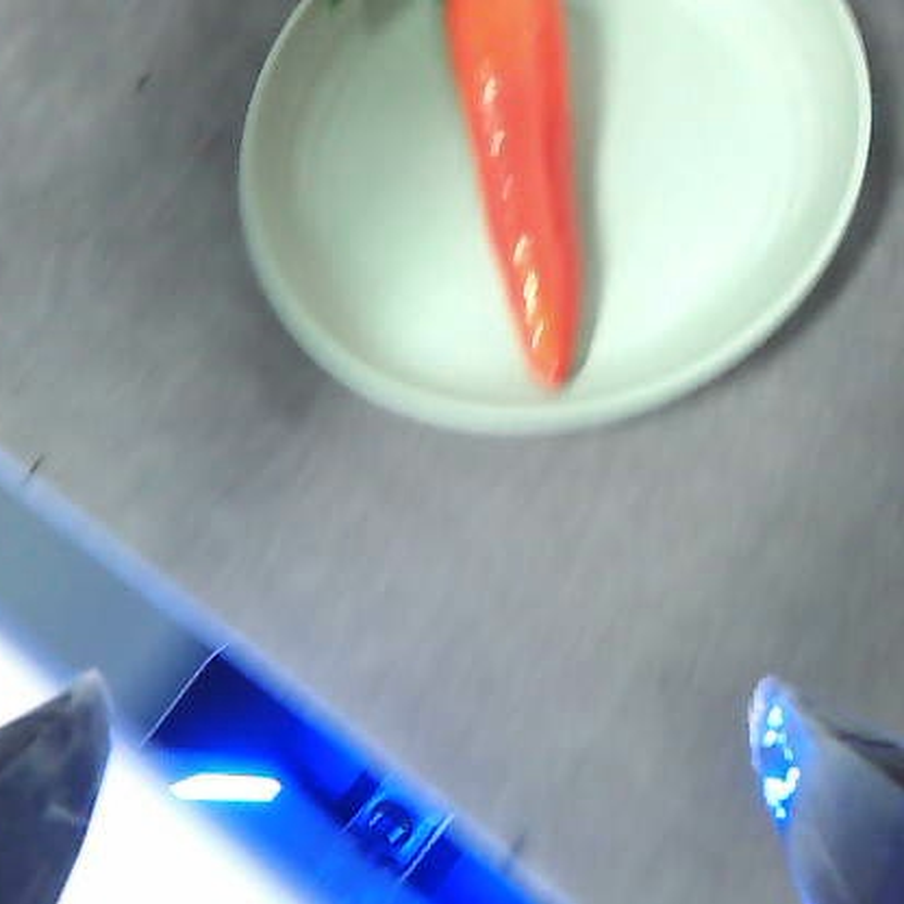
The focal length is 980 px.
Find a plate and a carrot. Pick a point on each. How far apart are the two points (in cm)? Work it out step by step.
Plate: pixel (720, 109), depth ≈ 32.0 cm
Carrot: pixel (509, 44), depth ≈ 30.2 cm
Difference across the image ≈ 7.1 cm
Depth difference = 32.0 − 30.2 = 1.8 cm
Distance = √(difference across the image² + depth difference²) = √(7.1² + 1.8²) = 7.3 cm
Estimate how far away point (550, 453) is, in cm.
31.8
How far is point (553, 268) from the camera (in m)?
0.301
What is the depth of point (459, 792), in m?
0.305
